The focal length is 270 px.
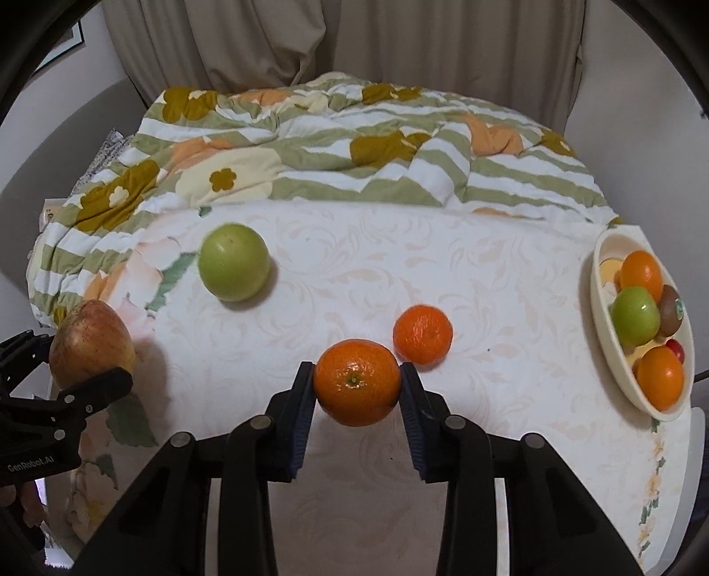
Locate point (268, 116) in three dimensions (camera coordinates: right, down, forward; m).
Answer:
(-0.262, -0.559, 0.648)

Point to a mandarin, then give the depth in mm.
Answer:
(357, 381), 101 mm

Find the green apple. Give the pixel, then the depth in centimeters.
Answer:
(234, 262), 16.0 centimeters

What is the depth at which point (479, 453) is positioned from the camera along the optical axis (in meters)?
0.059

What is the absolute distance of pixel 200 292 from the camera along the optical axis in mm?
198

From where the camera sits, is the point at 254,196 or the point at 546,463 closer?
the point at 546,463

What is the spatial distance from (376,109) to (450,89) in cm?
55.8

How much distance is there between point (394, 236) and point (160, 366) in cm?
21.6

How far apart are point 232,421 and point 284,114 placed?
0.813 metres

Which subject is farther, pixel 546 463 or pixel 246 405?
pixel 246 405

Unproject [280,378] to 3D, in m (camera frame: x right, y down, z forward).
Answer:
(-0.048, 0.048, 0.165)

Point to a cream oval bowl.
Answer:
[603, 319]

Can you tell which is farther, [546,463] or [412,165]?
[412,165]

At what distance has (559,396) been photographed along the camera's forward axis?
14.6 cm

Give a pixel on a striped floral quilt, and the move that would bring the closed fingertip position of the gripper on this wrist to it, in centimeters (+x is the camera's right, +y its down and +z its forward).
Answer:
(355,146), offset (-0.2, -38.9, 41.5)

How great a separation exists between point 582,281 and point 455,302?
0.145 meters

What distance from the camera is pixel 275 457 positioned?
0.210 feet

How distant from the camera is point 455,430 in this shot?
0.070 m

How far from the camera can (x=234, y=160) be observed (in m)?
0.540

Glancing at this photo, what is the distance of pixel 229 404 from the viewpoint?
156 millimetres

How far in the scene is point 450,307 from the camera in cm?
18.4
